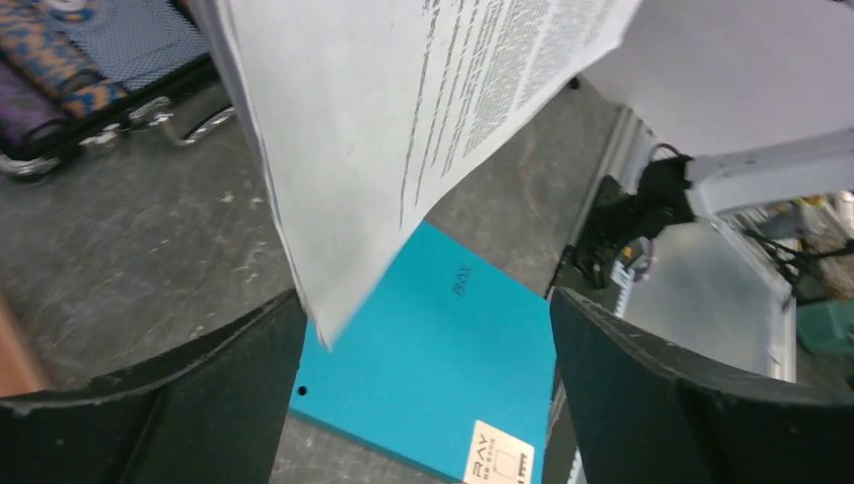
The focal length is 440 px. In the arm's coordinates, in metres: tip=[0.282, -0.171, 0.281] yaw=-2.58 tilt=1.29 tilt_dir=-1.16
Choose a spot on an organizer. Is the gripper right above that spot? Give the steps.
Organizer: pixel (105, 59)
Spot straight below the gripper: (286, 367)
Error right in the picture: about -0.177 m
Error up in the picture: about 0.231 m
Picture right, in the arm's axes = (cos(yaw), sin(yaw)) = (cos(-2.58), sin(-2.58)) = (-0.846, -0.533)
Picture up, in the arm's axes = (-sin(yaw), cos(yaw)) = (0.533, -0.846)
Move = error right * picture right + error up * picture up = -0.177 * (-0.846, -0.533) + 0.231 * (0.533, -0.846) = (0.273, -0.101) m
Goal = tip + move = (0.282, -0.171) + (0.273, -0.101) = (0.555, -0.272) m
Distance to move = sqrt(0.273^2 + (-0.101)^2) = 0.291 m
Lined up (within 0.02 m)? 0.291 >= 0.02, so no
